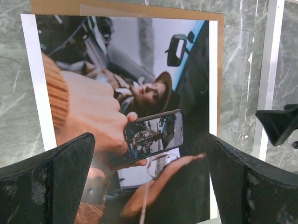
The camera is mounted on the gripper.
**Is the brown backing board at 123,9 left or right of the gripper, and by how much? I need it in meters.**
left: 0.046

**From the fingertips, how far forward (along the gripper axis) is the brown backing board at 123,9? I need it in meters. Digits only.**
0.228

